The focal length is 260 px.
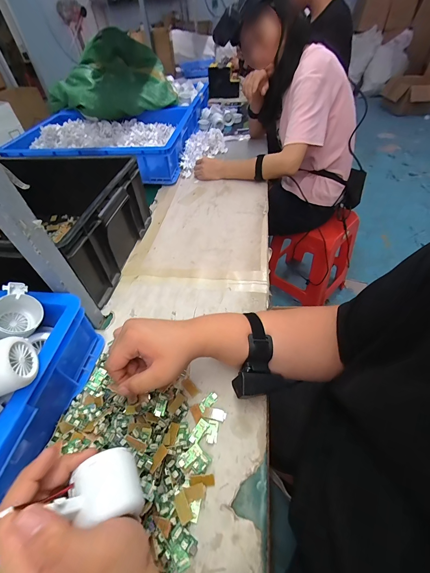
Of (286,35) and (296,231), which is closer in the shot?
(286,35)

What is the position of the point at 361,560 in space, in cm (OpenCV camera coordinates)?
(14.8, 27.8, 26.3)

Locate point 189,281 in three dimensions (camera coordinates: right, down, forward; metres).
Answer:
(-0.055, -0.010, 0.558)

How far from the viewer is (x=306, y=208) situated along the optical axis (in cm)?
100.1

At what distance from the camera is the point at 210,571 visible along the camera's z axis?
0.908ft

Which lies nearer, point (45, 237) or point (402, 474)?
point (402, 474)

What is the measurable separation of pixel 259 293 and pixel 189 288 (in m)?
0.145

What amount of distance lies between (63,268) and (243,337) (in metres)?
0.285

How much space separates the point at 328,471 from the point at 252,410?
11.8 cm

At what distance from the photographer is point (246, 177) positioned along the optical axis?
2.929 feet

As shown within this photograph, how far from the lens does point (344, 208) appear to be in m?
1.074

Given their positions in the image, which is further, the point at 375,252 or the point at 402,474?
the point at 375,252

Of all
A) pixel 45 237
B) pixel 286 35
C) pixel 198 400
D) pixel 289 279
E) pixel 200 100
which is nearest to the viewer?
pixel 45 237

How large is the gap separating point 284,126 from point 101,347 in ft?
2.849

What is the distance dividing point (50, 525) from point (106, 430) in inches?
7.69

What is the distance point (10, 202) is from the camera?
29.3cm

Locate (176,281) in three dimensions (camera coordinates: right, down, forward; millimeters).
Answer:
(-84, -12, 566)

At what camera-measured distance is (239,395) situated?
1.168 feet

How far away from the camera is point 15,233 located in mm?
319

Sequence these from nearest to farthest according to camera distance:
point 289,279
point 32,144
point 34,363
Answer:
1. point 34,363
2. point 32,144
3. point 289,279

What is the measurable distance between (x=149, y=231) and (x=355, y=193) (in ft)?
2.692

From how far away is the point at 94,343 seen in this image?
0.450m

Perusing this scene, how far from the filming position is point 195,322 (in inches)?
14.33
